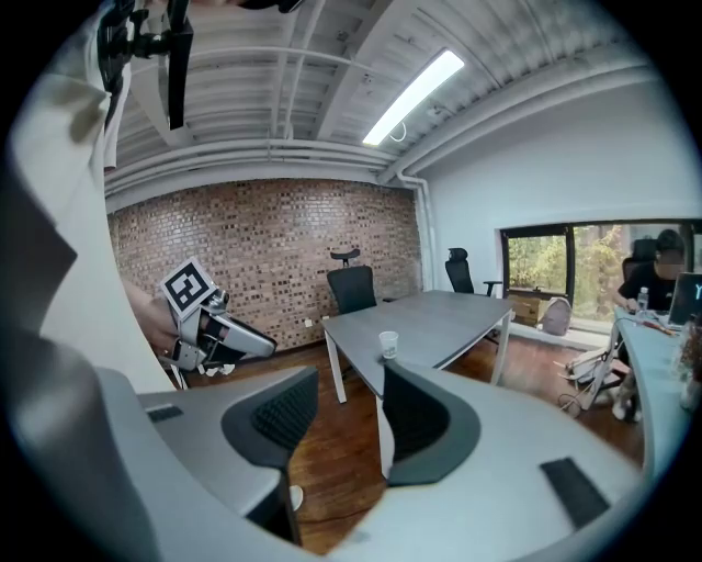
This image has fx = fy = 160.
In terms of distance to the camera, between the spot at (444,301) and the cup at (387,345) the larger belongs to the spot at (444,301).
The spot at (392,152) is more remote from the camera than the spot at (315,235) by 0.33 meters.
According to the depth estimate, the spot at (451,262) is 1.70 meters from the camera.
